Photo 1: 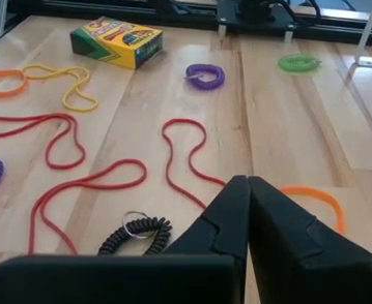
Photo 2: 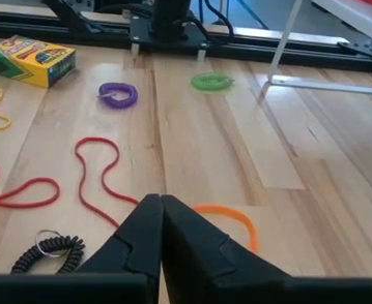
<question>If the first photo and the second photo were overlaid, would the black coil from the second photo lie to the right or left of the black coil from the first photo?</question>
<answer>Left</answer>
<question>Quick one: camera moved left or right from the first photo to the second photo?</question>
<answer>Right</answer>
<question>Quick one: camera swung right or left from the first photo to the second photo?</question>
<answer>Right</answer>
